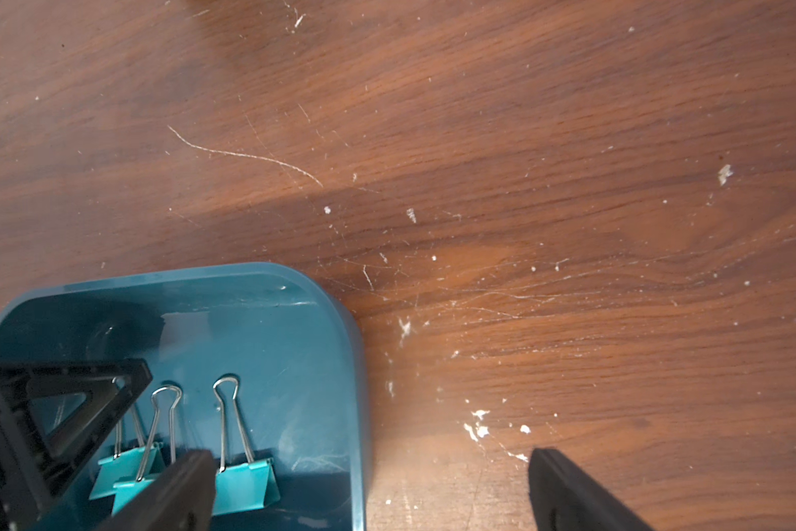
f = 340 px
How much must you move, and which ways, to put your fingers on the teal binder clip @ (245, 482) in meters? left 0.074, down 0.124, forward 0.080
